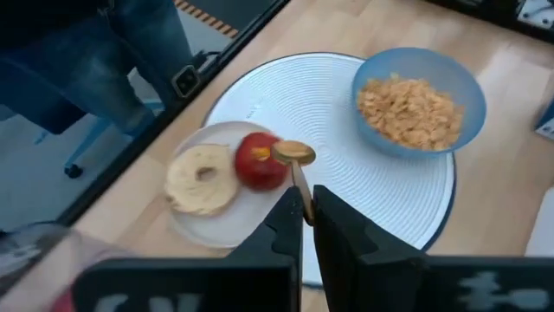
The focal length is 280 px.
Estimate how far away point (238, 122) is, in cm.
43.6
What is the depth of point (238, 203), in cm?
39.0
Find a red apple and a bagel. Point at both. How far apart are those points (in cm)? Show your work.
Red apple: pixel (260, 172), depth ~ 32.8 cm
Bagel: pixel (202, 185), depth ~ 38.1 cm
Offset in the image plane ~ 8.4 cm
Depth offset = 38.1 - 32.8 = 5.3 cm
Distance = sqrt(offset in the image plane**2 + depth offset**2) = sqrt(8.4**2 + 5.3**2) = 9.9 cm
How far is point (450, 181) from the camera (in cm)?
39.1
